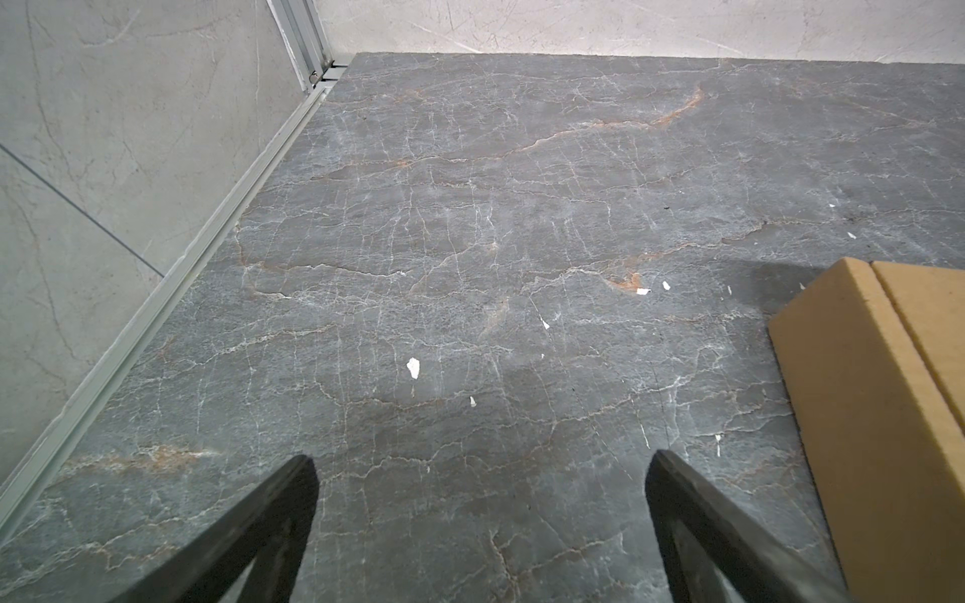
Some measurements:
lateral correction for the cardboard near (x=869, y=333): right
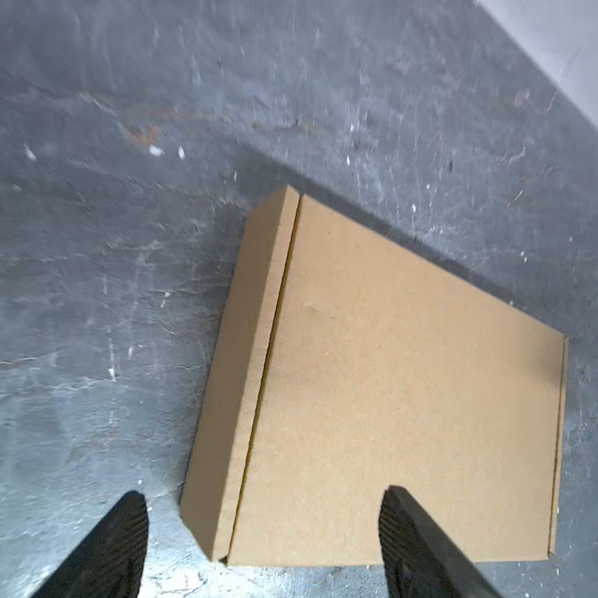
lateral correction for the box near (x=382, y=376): right
